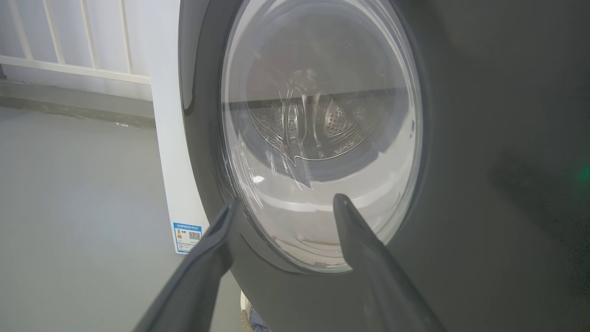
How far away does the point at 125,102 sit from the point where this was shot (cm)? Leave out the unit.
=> 115.8
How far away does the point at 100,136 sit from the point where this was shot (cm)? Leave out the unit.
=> 100.9
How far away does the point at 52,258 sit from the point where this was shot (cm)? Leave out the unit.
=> 51.1
